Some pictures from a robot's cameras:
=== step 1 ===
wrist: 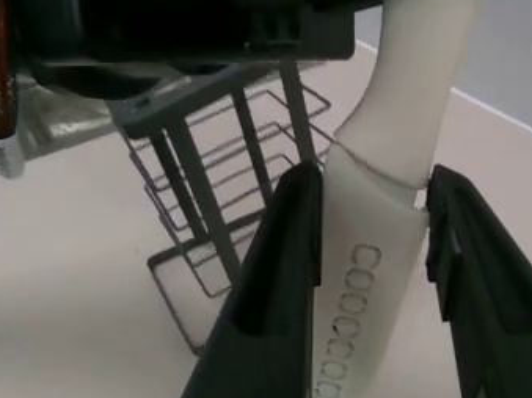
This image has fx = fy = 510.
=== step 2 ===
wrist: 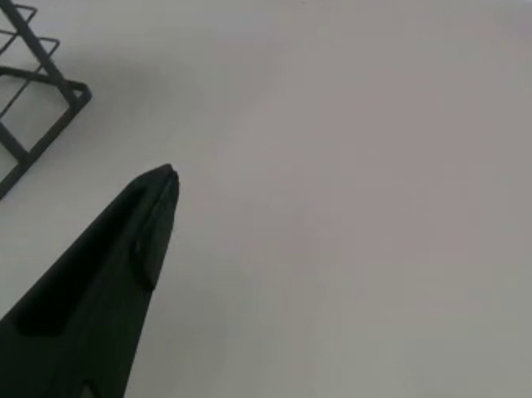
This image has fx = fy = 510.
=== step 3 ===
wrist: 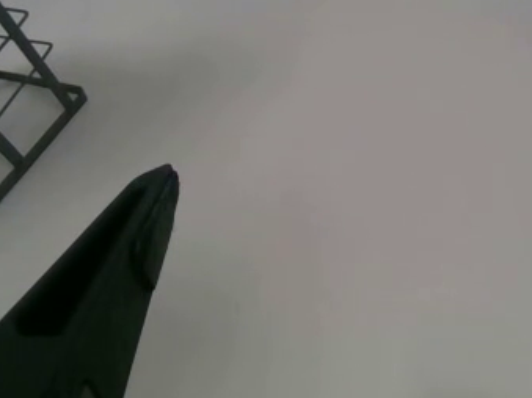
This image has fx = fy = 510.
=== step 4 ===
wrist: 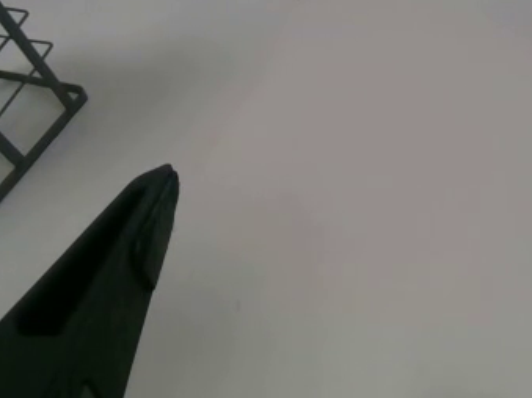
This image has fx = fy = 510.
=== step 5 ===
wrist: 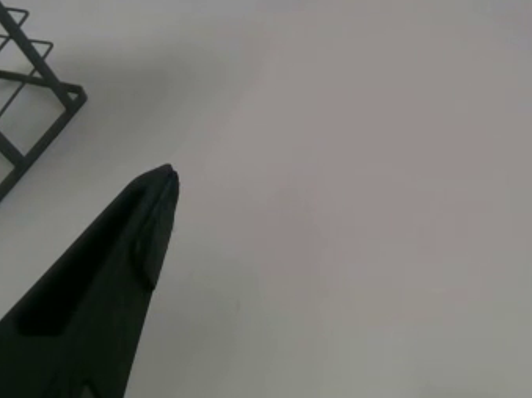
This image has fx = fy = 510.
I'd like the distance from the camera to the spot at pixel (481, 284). ~35.1 cm
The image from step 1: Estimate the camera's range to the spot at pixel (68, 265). ~47.1 cm
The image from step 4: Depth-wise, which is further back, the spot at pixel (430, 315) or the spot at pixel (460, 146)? The spot at pixel (460, 146)
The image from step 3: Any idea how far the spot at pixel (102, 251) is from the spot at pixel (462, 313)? ~30.4 cm
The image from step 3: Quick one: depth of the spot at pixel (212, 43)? ~54.0 cm
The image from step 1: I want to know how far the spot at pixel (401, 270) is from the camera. ~11.7 cm
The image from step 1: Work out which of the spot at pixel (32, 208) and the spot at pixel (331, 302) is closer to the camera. The spot at pixel (331, 302)
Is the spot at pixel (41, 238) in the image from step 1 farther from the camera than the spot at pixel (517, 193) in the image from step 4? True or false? True
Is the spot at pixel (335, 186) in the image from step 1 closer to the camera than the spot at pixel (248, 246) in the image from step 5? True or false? True
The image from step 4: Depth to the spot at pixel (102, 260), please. ~9.5 cm
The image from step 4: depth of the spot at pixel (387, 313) ~35.0 cm
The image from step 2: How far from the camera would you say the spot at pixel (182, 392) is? ~34.6 cm
